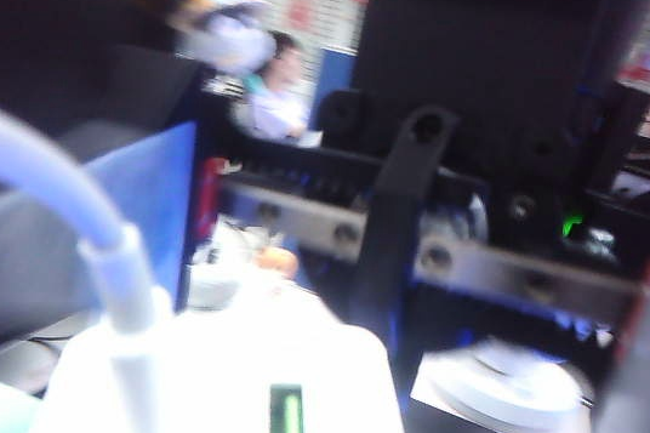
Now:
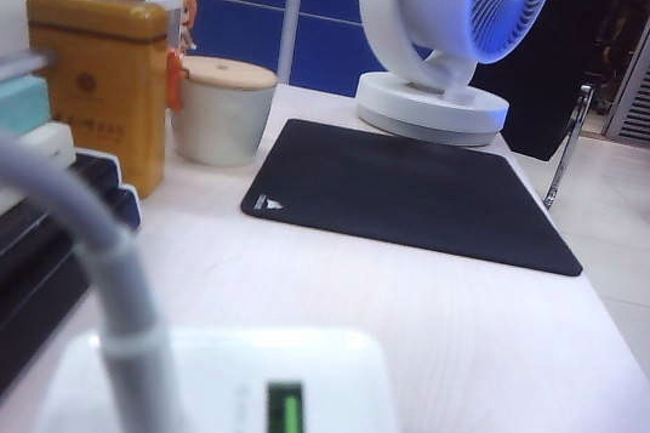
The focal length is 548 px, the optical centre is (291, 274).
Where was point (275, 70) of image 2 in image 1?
hidden
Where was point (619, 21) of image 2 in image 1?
out of view
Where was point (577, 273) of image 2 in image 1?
out of view
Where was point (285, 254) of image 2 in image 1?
out of view
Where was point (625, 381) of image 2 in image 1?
out of view
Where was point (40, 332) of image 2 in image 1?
out of view
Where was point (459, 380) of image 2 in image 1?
out of view
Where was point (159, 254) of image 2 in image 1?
out of view
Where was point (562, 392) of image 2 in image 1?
out of view
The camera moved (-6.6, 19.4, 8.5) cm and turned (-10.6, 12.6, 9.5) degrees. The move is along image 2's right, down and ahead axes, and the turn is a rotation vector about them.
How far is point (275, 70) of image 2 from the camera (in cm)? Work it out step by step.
In image 1: hidden, so can't triangulate
Depth ≈ 231.9 cm
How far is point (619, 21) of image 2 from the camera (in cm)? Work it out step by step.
In image 1: out of view, so can't triangulate
Depth ≈ 451.0 cm
